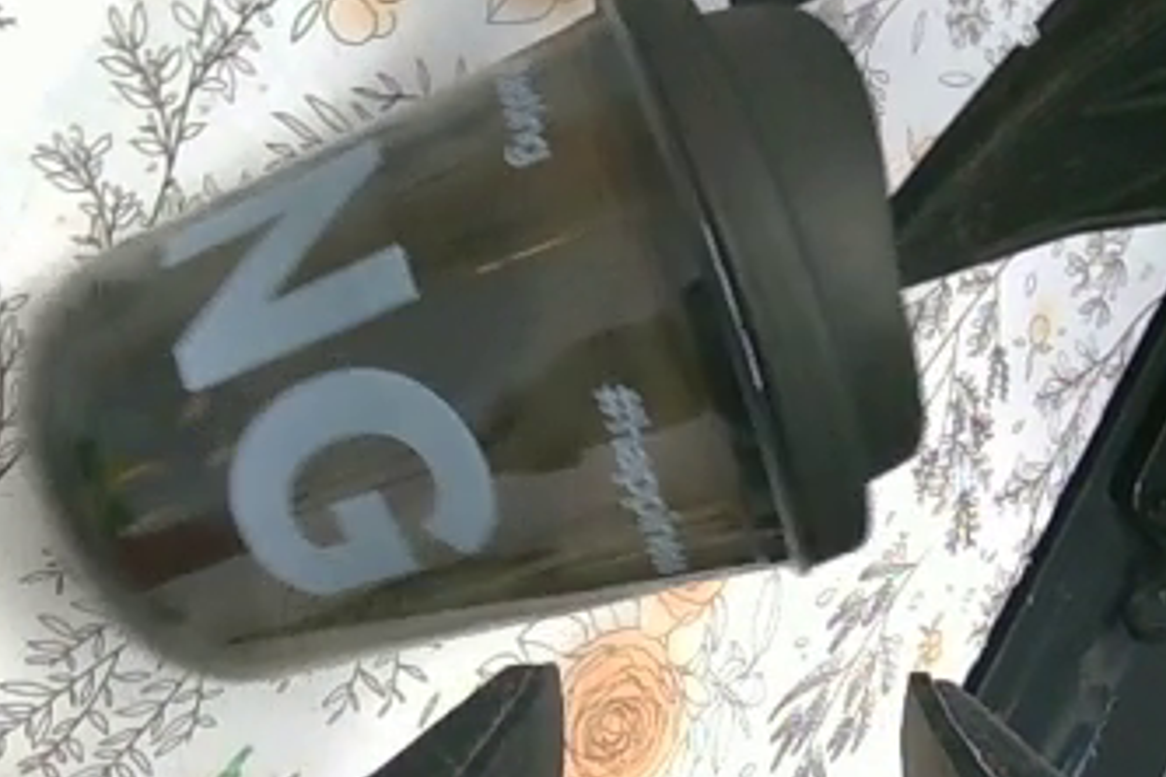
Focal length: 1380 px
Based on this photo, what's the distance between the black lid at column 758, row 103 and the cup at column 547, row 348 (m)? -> 0.037
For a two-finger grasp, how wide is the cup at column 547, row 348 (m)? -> 0.067
